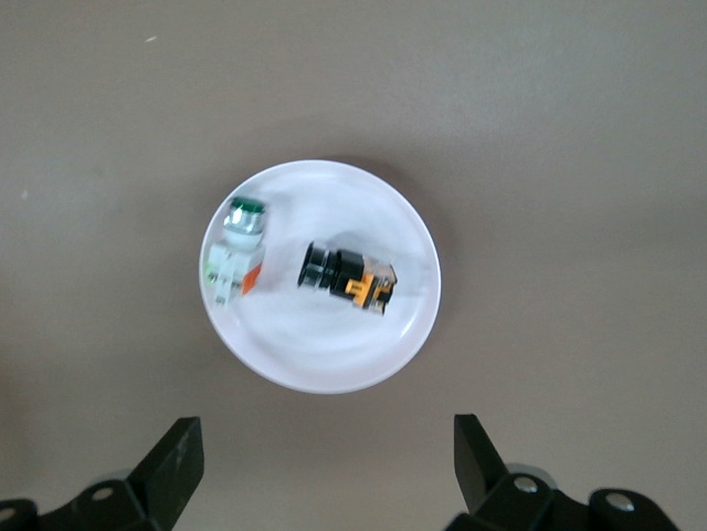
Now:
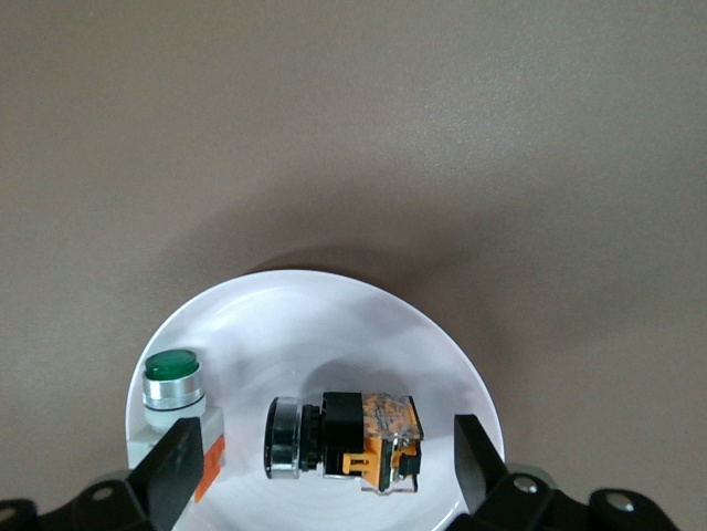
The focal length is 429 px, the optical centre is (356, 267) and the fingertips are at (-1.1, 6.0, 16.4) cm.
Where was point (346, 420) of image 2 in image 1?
[354, 262]
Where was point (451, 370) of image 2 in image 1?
[421, 255]
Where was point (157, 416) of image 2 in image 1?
[233, 235]
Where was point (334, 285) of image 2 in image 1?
[364, 181]
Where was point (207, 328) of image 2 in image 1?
[272, 189]
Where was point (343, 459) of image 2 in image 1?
[347, 283]
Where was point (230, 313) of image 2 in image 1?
[290, 184]
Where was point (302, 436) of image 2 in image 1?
[326, 266]
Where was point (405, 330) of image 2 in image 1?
[400, 222]
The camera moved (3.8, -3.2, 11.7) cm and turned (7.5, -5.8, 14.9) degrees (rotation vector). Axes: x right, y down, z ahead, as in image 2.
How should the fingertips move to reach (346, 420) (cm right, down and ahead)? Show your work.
Match in image 1: (354, 262)
Lens distortion: small
Corrected for the turn = (354, 262) rotated by (-7.5, 5.8, -14.9) degrees = (403, 313)
Shift in y = 313 − 420 = -107 px
Pixels from centre = 313 − 267 = 46 px
Depth = (focal length × move down − pixels from centre × move ahead) ÷ shift = (429 × (-3.2) − 46 × 11.7) ÷ (-107) = (-1372.8 − 538.2) ÷ (-107) = -1911 ÷ (-107) = 17.9 cm
Right of the camera = (x − centre x) × depth ÷ focal length = (346 − 356) × 17.9 ÷ 429 = -0.4 cm
Down from the camera = (y − centre y) × depth ÷ focal length = (420 − 267) × 17.9 ÷ 429 = 6.4 cm
From the fingertips = (right, down, depth) − fingertips = (-0.4, 6.4, 17.9) − (-1.1, 6.0, 16.4) = (0.7, 0.4, 1.5) cm
Between the fingers? maybe
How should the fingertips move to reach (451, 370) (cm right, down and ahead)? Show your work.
Match in image 1: (421, 255)
Lens distortion: small
Corrected for the turn = (421, 255) rotated by (-7.5, 5.8, -14.9) degrees = (468, 289)
Shift in y = 289 − 370 = -81 px
Pixels from centre = 289 − 267 = 22 px
Depth = (focal length × move down − pixels from centre × move ahead) ÷ shift = (429 × (-3.2) − 22 × 11.7) ÷ (-81) = (-1372.8 − 257.4) ÷ (-81) = -1630.2 ÷ (-81) = 20.1 cm
Right of the camera = (x − centre x) × depth ÷ focal length = (451 − 356) × 20.1 ÷ 429 = 4.5 cm
Down from the camera = (y − centre y) × depth ÷ focal length = (370 − 267) × 20.1 ÷ 429 = 4.8 cm
From the fingertips = (right, down, depth) − fingertips = (4.5, 4.8, 20.1) − (-1.1, 6.0, 16.4) = (5.6, -1.2, 3.7) cm
Between the fingers? no
